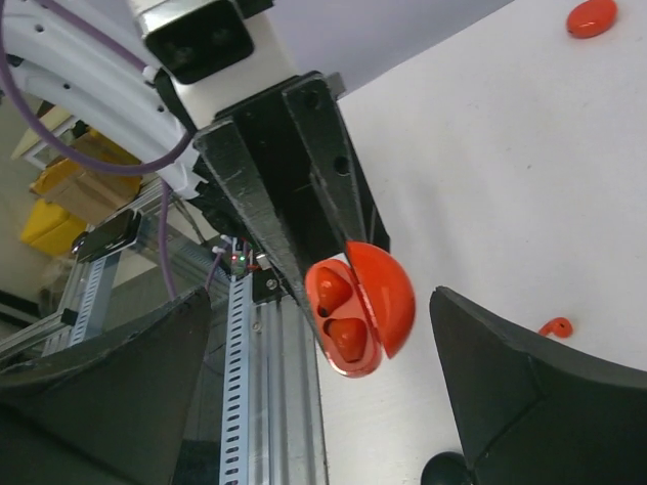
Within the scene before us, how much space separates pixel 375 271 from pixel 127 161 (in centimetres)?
88.9

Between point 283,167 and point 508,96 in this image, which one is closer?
point 283,167

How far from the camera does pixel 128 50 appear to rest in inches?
13.07

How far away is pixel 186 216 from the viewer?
71.8 cm

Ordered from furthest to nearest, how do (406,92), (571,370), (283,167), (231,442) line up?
(406,92) > (231,442) > (283,167) > (571,370)

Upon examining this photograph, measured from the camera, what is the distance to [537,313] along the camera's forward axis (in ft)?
1.100

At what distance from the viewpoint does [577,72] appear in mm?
440

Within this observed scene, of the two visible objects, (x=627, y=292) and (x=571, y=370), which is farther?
(x=627, y=292)

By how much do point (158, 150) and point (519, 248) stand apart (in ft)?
1.201

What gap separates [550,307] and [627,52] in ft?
0.987

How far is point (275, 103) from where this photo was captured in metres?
0.192

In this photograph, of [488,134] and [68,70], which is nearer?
[68,70]

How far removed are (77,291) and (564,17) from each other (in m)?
0.923

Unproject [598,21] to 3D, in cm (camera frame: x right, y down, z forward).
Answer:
(30.8, -24.7, 44.3)

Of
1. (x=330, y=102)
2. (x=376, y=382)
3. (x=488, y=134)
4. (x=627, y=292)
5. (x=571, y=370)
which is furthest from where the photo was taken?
(x=488, y=134)

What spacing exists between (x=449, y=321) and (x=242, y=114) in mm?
136

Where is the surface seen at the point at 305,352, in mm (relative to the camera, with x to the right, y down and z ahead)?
(-20, 122, 442)

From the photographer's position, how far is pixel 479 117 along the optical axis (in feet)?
1.579

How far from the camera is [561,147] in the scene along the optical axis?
1.321 ft

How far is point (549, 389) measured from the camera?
0.234ft

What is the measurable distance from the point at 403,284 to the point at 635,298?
0.269 metres

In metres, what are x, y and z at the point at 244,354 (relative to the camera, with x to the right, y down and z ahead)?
(-0.097, 0.137, 0.487)

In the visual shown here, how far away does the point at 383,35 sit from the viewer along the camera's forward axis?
666 millimetres
